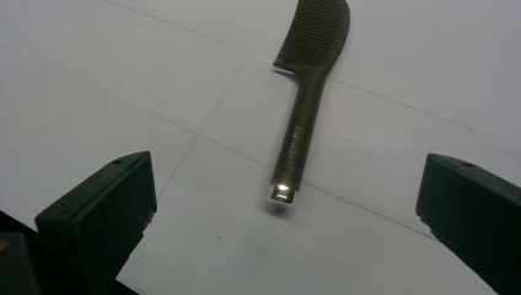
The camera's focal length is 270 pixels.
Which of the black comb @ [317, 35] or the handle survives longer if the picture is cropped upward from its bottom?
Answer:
The black comb
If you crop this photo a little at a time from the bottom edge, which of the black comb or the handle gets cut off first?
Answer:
The handle
